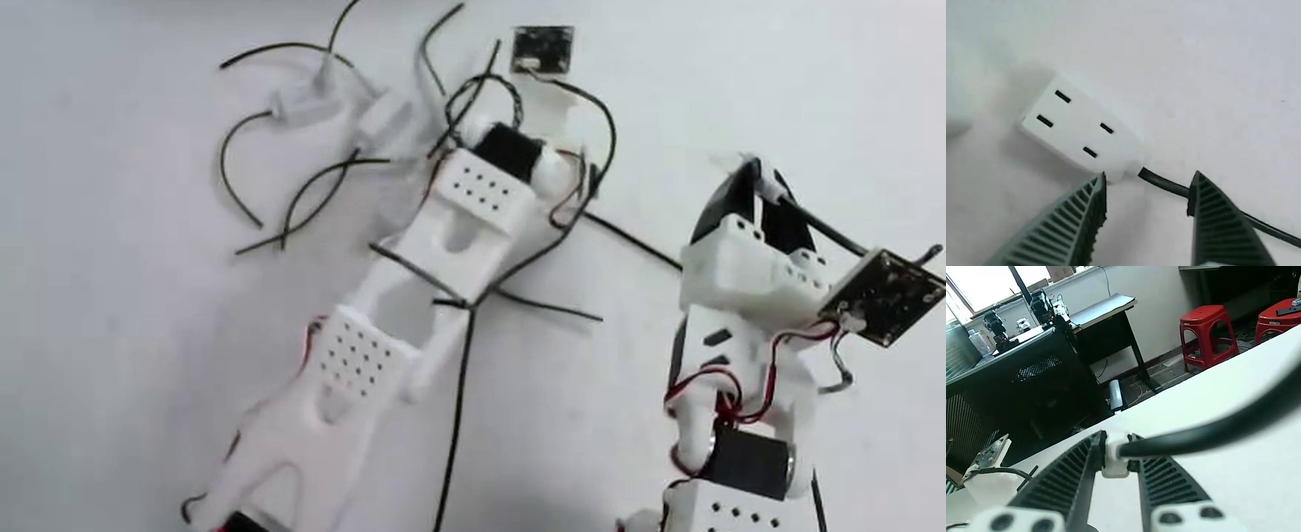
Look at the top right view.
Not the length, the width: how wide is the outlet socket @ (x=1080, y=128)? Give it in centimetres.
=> 2.8 centimetres
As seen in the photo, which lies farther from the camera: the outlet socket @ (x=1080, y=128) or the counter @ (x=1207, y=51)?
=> The counter, I'd say.
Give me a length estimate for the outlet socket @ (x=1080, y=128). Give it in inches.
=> Roughly 2.4 inches.
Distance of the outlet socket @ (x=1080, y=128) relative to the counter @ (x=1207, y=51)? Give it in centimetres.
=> About 8.2 centimetres, straight-line.
